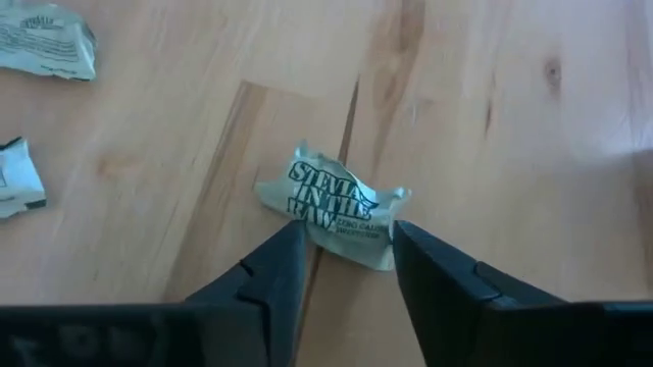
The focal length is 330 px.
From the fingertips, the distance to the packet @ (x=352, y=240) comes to 0.003 metres.
